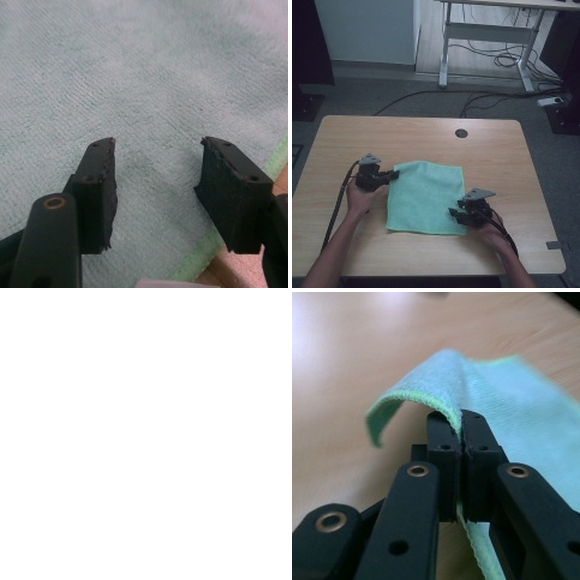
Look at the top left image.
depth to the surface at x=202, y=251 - 8 cm
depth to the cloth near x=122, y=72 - 13 cm
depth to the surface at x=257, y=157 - 10 cm
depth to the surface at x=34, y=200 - 9 cm
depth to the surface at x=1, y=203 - 9 cm
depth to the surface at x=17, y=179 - 10 cm
